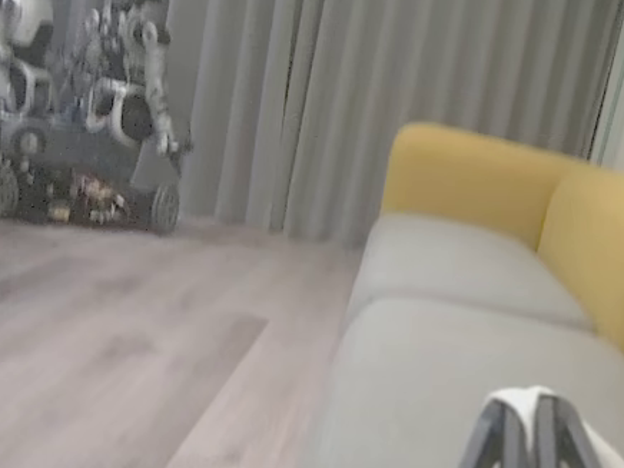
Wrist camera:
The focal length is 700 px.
Question: Please report the distance between the lens and the spot at [26, 242]. Give it in cm.
Answer: 269 cm

Question: Distance of the spot at [39, 67] from the lens (cm)?
Answer: 338 cm

Question: the spot at [325, 361] further from lens than the spot at [304, 19]
Reply YES or NO.
Answer: NO

Question: Which of the spot at [219, 140] and the spot at [95, 139] is at the front, depth-wise?
Answer: the spot at [95, 139]

Question: How far off is the spot at [125, 136] from whoever took this picture (cm)?
Answer: 320 cm

